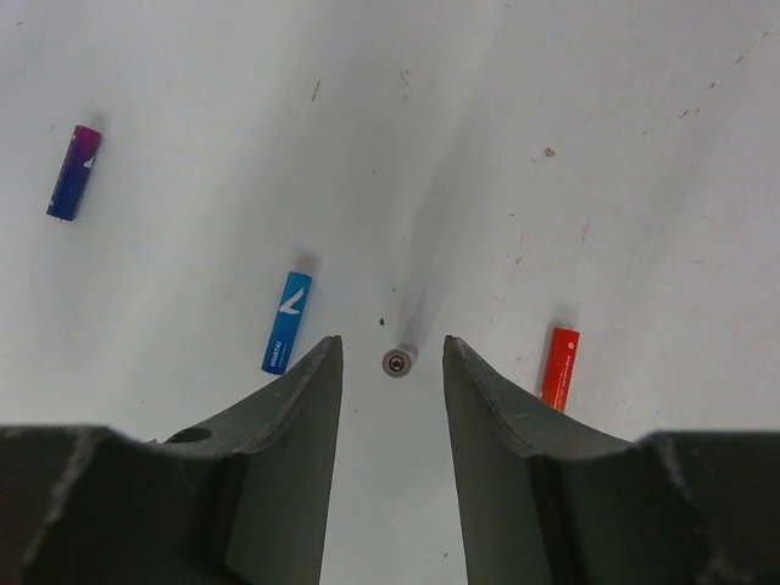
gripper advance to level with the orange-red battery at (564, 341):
22 millimeters
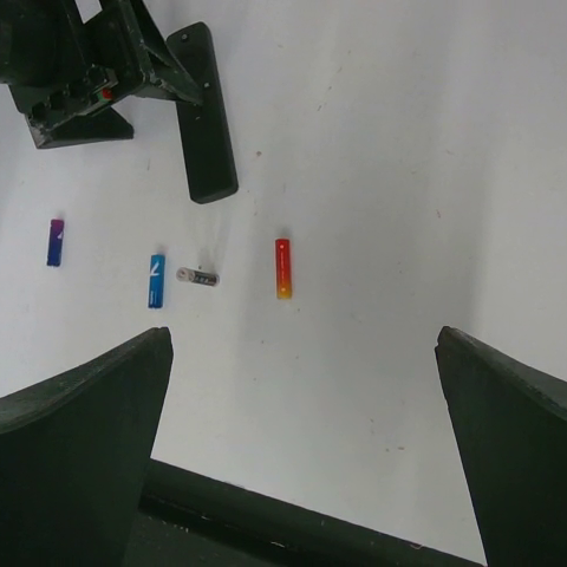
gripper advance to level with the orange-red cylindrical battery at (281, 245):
150 millimeters
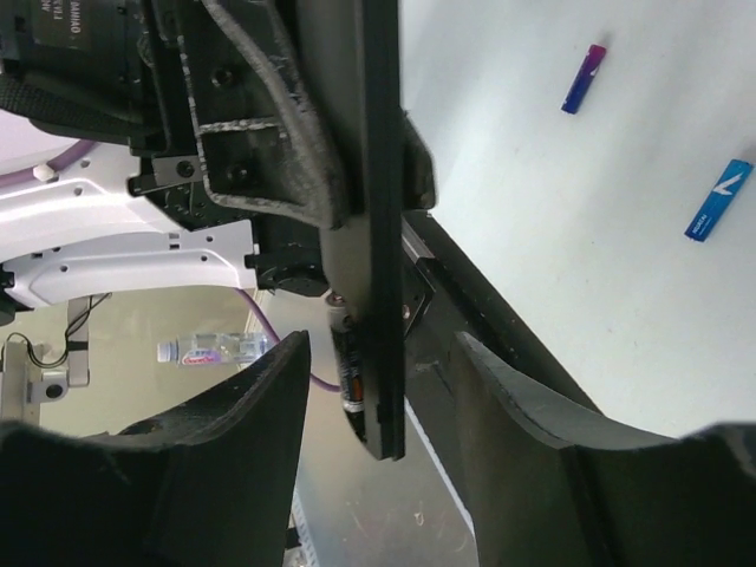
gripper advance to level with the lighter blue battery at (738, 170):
106 millimeters
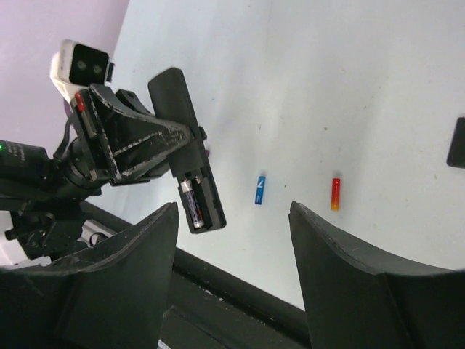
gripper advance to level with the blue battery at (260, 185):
180 millimeters
